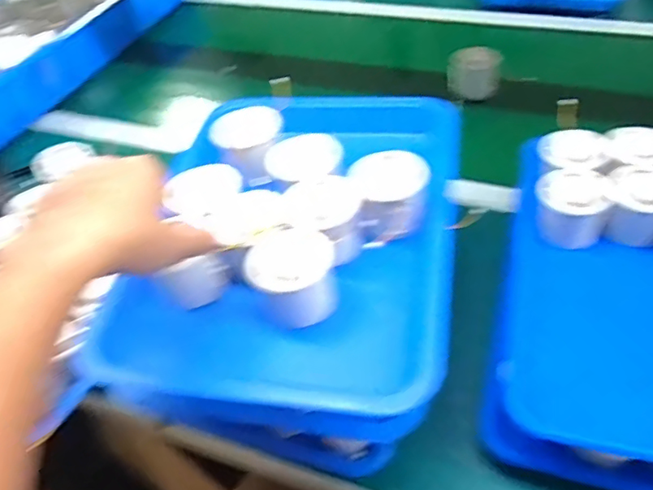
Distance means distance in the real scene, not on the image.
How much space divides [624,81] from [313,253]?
98.3 cm

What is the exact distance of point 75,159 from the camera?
2.253ft

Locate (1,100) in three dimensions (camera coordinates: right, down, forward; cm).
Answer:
(-49.1, -22.0, 84.6)

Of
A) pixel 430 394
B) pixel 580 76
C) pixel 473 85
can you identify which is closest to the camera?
pixel 430 394

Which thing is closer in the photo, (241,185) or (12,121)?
(241,185)

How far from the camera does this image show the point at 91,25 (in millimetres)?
937

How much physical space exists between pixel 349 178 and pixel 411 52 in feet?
2.646

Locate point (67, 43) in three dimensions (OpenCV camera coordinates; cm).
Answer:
(-41.7, -32.5, 89.3)

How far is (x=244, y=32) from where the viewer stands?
1172 mm

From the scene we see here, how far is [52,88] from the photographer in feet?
2.919

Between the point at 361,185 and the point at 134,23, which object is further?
the point at 134,23

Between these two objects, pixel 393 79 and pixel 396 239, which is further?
pixel 393 79

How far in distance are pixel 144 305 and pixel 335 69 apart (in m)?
0.607

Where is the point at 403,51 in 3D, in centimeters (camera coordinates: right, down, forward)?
(16.5, -41.5, 115.4)

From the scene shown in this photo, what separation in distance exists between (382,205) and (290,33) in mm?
835

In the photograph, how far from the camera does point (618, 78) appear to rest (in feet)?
3.545

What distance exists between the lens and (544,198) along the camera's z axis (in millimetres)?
491

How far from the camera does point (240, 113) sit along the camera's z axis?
0.516 metres

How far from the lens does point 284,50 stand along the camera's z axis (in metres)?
1.171

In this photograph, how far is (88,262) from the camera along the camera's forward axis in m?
0.279

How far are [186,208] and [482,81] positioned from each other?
1.688ft

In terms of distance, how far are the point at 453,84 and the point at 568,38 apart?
0.341m

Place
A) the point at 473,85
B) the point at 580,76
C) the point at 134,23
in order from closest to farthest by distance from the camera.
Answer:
1. the point at 473,85
2. the point at 134,23
3. the point at 580,76
